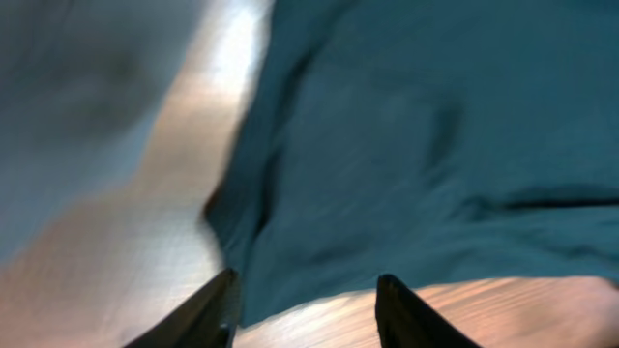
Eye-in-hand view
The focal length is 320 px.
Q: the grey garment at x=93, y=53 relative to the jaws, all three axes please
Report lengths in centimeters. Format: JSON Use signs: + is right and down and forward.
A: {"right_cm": -9.8, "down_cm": -5.9, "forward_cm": 8.0}
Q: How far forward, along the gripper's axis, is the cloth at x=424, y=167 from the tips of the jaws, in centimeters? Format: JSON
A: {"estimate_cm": 13.3}
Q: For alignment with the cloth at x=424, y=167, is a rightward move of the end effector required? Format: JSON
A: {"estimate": true}
